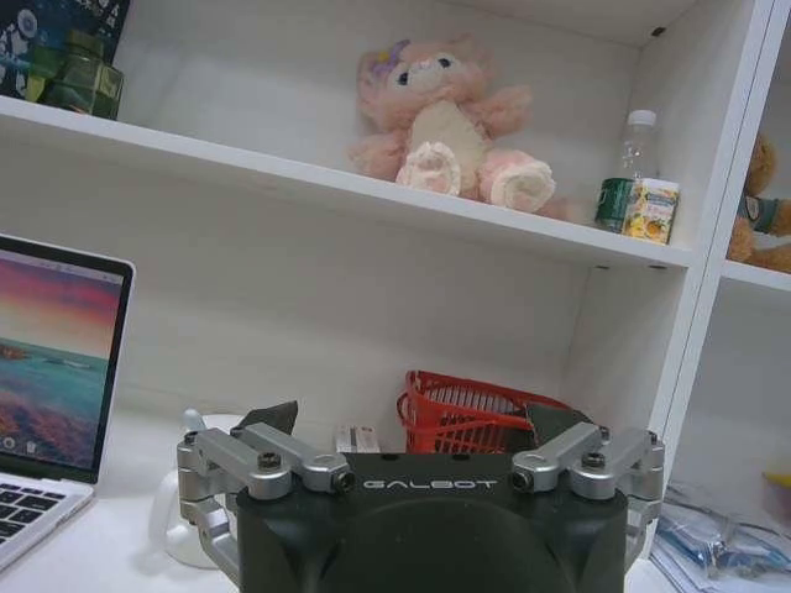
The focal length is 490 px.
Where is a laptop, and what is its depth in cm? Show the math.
Location: (64, 299)
Edges: (66, 250), (66, 519)
Span in pixels = 519 - 250 = 269 px
True span ~ 22.3 cm
Depth = focal length * true span / span in pixels = 490 * 22.3 / 269 = 40.6 cm
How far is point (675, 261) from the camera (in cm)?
51.9
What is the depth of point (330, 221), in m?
0.736
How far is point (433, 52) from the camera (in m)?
0.641
